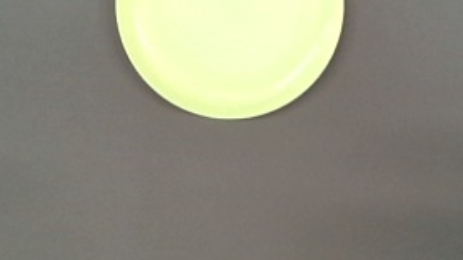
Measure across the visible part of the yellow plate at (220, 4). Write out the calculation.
Physical size ~ 18.4 cm
Endpoints: (117, 4), (342, 4)
Size in the image = 342 - 117 = 225 px
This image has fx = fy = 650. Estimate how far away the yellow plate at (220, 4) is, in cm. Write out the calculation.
Depth = focal length * physical size / size in the image = 650 * 18.4 / 225 = 53.2 cm
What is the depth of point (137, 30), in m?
0.534
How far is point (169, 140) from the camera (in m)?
0.559
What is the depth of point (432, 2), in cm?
54.0
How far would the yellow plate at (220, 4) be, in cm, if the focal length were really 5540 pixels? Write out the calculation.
Depth = focal length * physical size / size in the image = 5540 * 18.4 / 225 = 453.0 cm
